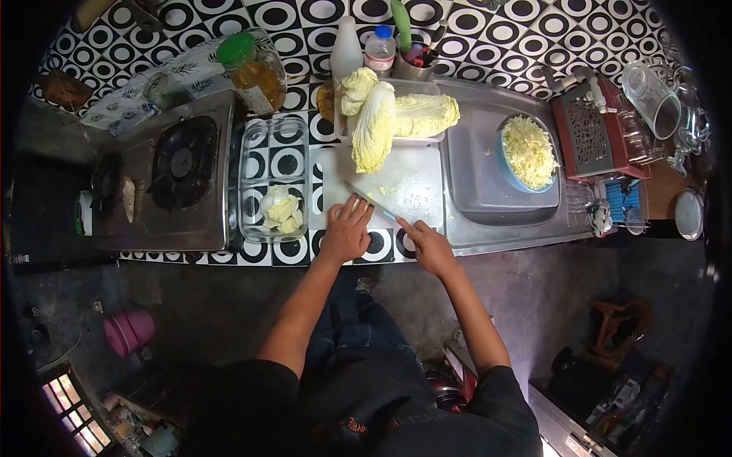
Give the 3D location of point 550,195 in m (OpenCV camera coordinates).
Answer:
(0.579, -0.079, 0.558)

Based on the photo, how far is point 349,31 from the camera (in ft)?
1.058

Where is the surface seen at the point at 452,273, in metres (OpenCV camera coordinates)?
(0.178, 0.106, 0.442)

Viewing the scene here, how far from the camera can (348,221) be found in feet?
1.670

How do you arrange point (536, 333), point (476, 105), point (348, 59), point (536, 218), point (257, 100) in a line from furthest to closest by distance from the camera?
point (536, 333) > point (536, 218) > point (476, 105) > point (257, 100) > point (348, 59)

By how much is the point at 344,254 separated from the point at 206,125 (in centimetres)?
44.1

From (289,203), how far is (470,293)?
0.441 meters

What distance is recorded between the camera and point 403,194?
0.549 metres

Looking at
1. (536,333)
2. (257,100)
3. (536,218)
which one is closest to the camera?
(257,100)

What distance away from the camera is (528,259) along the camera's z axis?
1423mm

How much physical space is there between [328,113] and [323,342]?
1.945 ft

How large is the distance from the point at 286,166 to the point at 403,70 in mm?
360

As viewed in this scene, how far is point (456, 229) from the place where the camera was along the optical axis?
1.857 ft

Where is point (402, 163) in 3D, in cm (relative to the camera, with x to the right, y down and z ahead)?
(9.1, -14.0, 55.0)

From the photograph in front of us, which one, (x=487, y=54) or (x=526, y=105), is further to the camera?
(x=526, y=105)

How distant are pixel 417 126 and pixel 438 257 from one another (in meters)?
0.268

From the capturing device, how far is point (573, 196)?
0.603 m

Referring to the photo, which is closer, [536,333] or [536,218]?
[536,218]

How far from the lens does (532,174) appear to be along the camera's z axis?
442mm

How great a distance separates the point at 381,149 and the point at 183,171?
46.8 centimetres

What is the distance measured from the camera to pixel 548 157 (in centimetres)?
41.8

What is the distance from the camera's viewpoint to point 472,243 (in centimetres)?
56.5
